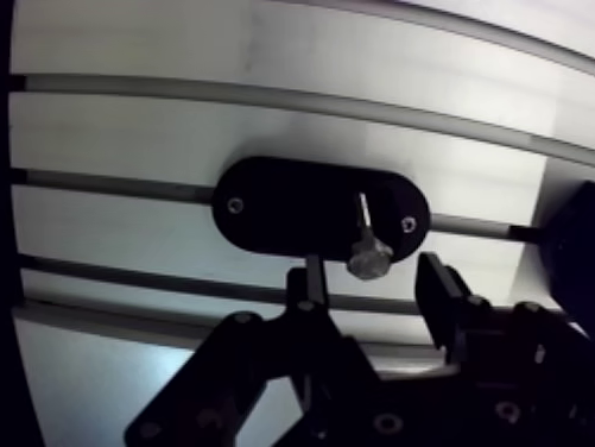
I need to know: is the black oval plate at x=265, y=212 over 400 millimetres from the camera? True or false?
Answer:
False.
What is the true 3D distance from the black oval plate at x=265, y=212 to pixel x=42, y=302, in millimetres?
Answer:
Estimated: 146 millimetres.
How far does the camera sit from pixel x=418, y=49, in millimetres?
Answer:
The camera is 196 millimetres from pixel x=418, y=49.
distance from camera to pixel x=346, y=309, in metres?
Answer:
Roughly 0.241 metres.
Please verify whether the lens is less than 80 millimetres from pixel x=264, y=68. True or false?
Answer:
False.
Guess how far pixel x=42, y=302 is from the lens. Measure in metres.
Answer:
Maybe 0.233 metres.
